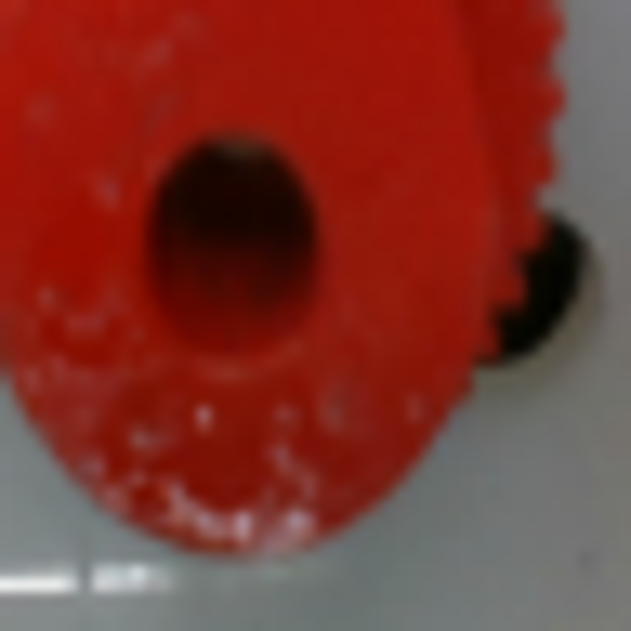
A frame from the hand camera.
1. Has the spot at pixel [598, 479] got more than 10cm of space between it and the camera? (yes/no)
yes
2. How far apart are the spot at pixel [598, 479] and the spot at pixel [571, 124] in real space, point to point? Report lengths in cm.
8.9cm
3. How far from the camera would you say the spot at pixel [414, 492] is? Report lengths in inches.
9.7in
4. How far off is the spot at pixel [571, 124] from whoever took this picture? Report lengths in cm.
23.1cm
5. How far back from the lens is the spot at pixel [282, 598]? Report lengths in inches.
9.9in
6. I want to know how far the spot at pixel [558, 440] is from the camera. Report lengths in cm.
24.5cm
